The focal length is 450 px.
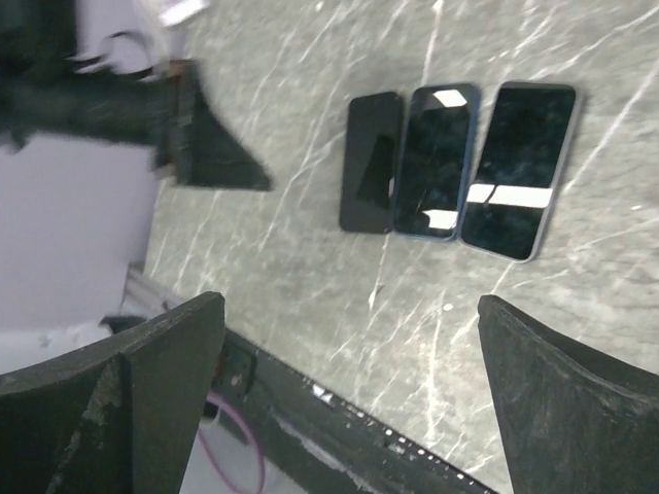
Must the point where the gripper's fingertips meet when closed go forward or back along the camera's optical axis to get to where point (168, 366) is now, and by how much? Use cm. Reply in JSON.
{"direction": "back", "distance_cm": 3.8}

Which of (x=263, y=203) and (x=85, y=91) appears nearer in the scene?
(x=85, y=91)

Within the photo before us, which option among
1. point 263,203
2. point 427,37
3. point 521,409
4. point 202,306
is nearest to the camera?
point 521,409

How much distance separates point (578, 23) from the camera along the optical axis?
337mm

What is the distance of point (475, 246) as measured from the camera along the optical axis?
1.247 feet

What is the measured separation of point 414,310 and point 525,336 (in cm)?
33.2

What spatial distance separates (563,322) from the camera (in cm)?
33.3

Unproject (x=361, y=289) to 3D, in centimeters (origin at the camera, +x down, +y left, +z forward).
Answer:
(4.5, -3.5, 47.3)

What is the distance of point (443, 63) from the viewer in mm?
421

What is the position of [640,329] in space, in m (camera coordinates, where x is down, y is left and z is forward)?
(0.059, -0.220, 0.297)

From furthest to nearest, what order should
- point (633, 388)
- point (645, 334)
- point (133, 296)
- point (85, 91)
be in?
1. point (133, 296)
2. point (85, 91)
3. point (645, 334)
4. point (633, 388)

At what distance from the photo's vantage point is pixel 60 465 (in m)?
0.07

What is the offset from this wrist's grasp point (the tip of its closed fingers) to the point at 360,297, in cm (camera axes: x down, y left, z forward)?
(3.6, -2.7, 32.4)

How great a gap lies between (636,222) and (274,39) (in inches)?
19.46

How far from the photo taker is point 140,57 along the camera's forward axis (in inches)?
29.98

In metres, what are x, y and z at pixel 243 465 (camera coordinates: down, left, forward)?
(0.282, 0.109, 0.584)

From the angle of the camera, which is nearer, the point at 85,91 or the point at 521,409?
the point at 521,409

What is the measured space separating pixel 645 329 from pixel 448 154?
21.1 cm

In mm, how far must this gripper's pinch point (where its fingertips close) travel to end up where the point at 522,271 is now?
258

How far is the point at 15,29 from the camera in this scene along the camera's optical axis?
0.31 metres

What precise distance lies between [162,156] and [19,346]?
26.4 centimetres

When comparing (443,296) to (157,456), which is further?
(443,296)

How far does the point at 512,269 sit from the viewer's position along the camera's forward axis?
36.3 centimetres

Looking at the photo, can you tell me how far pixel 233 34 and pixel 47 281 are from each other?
19.38 inches

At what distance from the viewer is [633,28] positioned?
1.018 ft

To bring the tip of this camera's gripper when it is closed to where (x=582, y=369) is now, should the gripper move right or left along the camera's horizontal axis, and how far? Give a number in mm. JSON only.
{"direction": "right", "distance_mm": 40}

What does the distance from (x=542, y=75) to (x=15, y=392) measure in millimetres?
398
